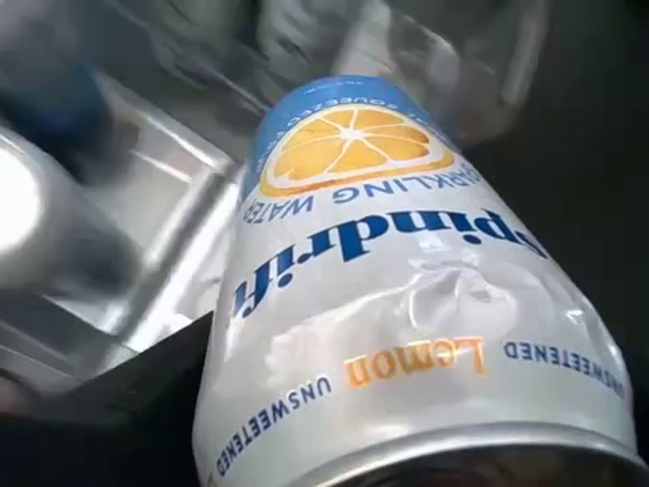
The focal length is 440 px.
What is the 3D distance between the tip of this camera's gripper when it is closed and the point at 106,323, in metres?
0.234

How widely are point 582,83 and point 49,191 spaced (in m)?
0.445

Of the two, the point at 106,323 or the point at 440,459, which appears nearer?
the point at 440,459

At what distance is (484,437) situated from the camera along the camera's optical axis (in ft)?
0.150

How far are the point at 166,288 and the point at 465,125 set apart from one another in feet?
0.888

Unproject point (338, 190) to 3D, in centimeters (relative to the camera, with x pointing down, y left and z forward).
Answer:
(-0.9, -0.2, 7.4)

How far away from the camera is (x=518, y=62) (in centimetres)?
39.4

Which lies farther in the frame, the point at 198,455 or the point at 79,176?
the point at 79,176

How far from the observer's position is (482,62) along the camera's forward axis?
38.5cm

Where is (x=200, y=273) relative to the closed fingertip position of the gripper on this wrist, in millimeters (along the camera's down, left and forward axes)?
(0, 99, 192)

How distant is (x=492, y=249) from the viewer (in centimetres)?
6.2

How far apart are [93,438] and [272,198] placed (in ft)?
0.154

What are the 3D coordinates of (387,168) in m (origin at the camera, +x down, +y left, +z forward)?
(-0.013, -0.011, 0.077)

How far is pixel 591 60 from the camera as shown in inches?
16.39

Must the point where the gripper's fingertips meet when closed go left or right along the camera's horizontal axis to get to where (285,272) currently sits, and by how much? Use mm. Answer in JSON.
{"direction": "left", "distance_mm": 21}

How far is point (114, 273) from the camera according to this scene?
0.289 meters

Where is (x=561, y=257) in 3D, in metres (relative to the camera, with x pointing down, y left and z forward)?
(0.012, -0.206, 0.368)

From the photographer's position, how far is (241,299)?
69 mm

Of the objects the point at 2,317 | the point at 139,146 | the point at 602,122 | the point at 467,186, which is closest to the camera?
the point at 467,186

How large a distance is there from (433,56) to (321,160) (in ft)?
1.110

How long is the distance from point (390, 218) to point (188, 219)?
0.857ft

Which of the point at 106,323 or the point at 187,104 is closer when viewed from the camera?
the point at 106,323

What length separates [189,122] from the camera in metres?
0.317

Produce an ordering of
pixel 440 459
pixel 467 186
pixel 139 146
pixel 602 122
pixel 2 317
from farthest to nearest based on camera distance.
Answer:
pixel 602 122
pixel 139 146
pixel 2 317
pixel 467 186
pixel 440 459

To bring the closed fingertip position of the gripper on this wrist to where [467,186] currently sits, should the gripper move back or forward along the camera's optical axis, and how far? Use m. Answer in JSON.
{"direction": "back", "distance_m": 0.033}

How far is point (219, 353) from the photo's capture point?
0.219 ft
